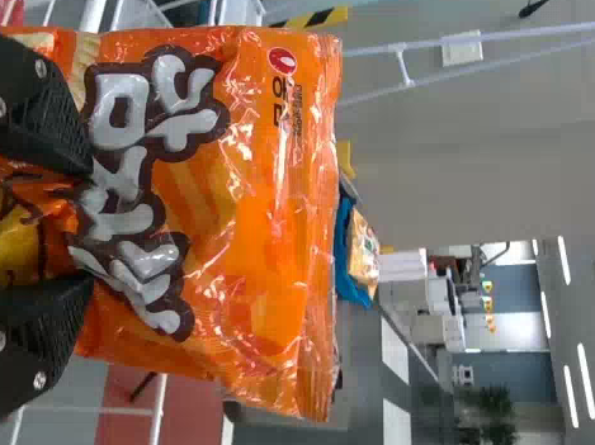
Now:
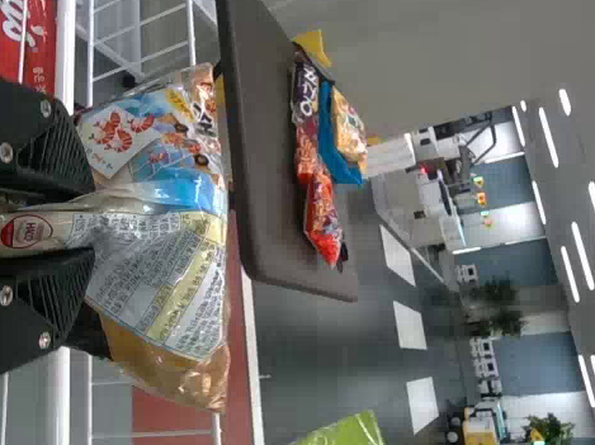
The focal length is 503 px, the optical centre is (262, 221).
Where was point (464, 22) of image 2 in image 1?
[497, 158]
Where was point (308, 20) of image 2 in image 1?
[339, 130]
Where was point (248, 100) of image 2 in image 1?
hidden
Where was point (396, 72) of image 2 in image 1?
[420, 192]
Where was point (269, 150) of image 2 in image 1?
hidden
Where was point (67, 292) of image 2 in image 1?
on the gripper
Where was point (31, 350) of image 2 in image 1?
on the gripper
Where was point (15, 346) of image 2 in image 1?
on the gripper
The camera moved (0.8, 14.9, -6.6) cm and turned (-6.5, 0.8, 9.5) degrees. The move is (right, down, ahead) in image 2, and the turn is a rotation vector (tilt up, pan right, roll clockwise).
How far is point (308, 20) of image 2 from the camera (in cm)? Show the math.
Match in image 1: (339, 130)
Lens distortion: small
Without the rotation = (339, 130) rotated by (6.5, -0.8, -9.5) degrees = (313, 59)
Disparity in y = 59 − 20 = 39 px
Pixels from centre = 59 − 221 = -162 px
Depth = (focal length × move down − pixels from centre × move ahead) / disparity = (503 × 14.9 − (-162) × (-6.6)) / 39 = (7494.7 − 1069.2) / 39 = 6425.5 / 39 = 164.8 cm
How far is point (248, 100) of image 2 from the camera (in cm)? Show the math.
Match in image 1: hidden, so can't triangulate
Depth by eye ≈ 110.1 cm
